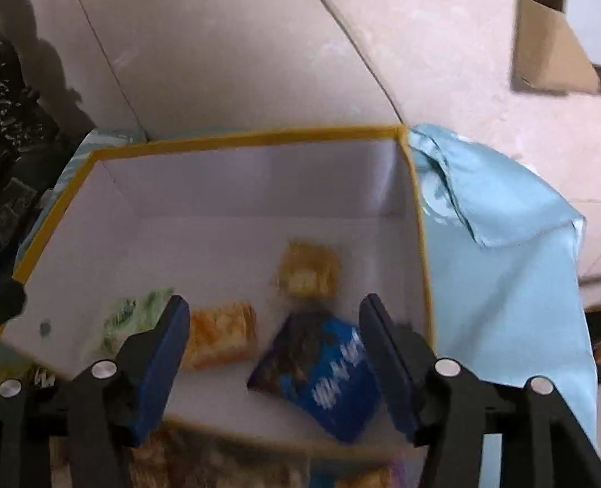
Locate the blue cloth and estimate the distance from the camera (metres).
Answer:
(503, 267), 0.289 metres

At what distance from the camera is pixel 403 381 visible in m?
0.078

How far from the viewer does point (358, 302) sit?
29.8 cm

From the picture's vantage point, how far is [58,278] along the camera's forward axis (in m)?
0.279

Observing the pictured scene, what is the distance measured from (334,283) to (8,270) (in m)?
0.447

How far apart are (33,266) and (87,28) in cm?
29.2

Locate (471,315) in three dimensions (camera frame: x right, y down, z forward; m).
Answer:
(0.150, 0.065, 0.270)

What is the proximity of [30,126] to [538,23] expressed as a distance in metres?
0.598

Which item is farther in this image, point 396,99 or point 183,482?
point 396,99

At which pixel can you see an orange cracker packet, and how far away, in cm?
(221, 335), 27.2 cm

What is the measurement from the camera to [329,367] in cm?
22.6

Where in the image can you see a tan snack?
[308, 276]

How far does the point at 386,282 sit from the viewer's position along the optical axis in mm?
303

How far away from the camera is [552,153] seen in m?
0.348

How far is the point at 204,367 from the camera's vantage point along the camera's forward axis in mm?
276

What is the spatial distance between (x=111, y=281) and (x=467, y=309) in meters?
0.373

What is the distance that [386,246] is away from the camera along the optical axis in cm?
32.5

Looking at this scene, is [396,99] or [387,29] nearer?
[387,29]

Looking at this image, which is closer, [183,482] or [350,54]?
[183,482]

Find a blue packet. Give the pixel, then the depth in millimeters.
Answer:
(325, 375), 224 millimeters

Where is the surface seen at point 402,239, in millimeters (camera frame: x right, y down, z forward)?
(98, -3, 318)
